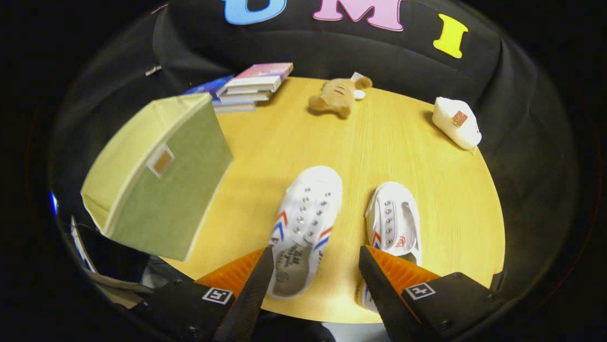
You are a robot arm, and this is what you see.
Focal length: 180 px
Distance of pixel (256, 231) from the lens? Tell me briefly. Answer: Maybe 26.6 centimeters.
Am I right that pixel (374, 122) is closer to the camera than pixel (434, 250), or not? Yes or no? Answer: no
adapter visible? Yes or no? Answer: no
